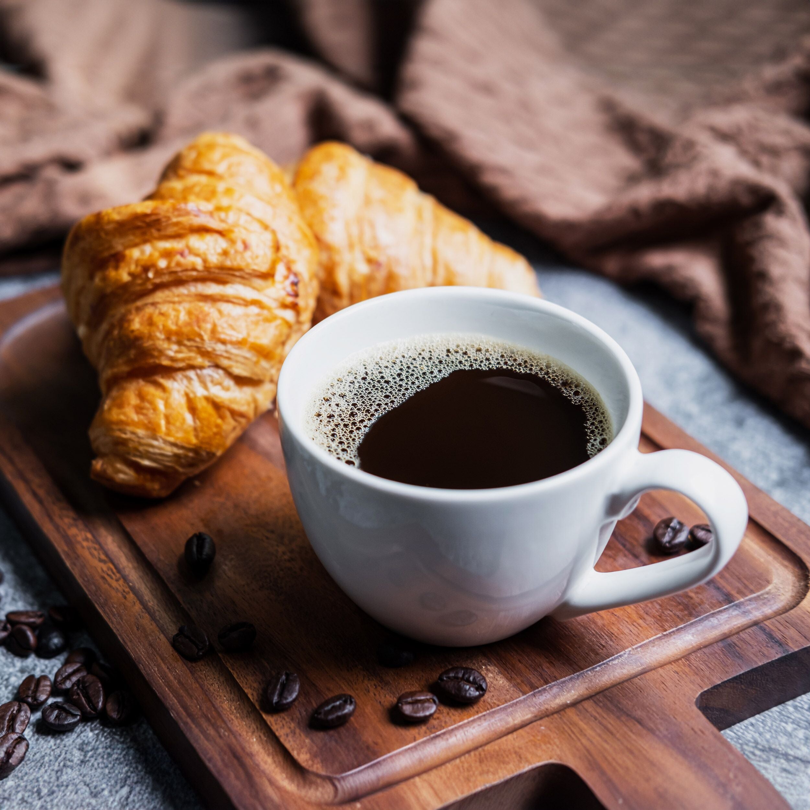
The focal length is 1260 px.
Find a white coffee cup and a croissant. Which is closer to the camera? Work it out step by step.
White coffee cup: pixel (501, 526), depth ≈ 28.0 cm
Croissant: pixel (189, 311), depth ≈ 37.3 cm
Comparison: 28.0 < 37.3
Answer: white coffee cup
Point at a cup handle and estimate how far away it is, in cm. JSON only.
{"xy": [683, 566], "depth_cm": 29.2}
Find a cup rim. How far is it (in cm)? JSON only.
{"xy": [464, 493], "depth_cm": 27.6}
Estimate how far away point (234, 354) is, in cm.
37.6
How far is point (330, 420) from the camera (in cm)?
32.2
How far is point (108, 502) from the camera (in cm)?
37.0
